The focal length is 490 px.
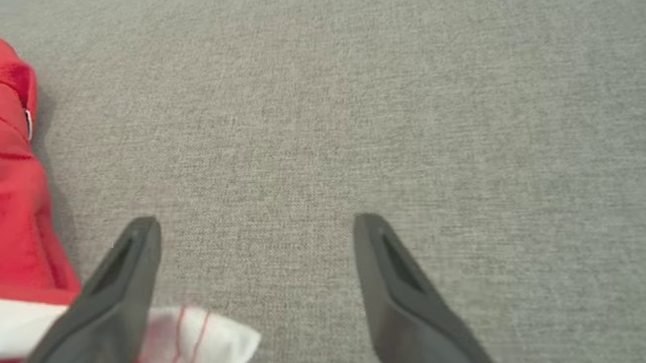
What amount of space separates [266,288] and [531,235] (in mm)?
75

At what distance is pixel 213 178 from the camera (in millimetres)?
172

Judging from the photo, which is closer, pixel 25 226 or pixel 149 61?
pixel 25 226

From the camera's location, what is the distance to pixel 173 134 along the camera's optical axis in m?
0.19

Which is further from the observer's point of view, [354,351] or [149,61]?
[149,61]

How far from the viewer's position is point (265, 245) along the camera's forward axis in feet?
0.50

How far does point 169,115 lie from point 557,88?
0.14 m

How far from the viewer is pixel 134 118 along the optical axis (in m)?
0.20

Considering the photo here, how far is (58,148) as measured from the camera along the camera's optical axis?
0.641 ft

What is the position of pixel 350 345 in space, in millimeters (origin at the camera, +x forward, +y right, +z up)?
(131, 7, -44)

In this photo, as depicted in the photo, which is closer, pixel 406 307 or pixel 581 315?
pixel 406 307

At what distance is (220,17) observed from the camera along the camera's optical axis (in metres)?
0.25

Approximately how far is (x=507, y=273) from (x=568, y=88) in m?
0.08

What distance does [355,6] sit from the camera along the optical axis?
23.2cm

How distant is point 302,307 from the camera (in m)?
0.14

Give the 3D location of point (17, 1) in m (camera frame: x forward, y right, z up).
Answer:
(0.336, -0.232, 0.139)

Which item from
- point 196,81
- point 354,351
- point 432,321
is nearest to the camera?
point 432,321

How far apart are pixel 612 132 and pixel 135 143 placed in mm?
166

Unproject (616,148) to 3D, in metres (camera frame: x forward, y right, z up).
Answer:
(0.160, 0.087, 0.010)

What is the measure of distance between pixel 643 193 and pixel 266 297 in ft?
0.36

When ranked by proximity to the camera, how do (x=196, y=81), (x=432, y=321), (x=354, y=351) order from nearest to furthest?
(x=432, y=321), (x=354, y=351), (x=196, y=81)

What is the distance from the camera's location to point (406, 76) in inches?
7.60

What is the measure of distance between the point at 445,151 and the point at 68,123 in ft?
0.53
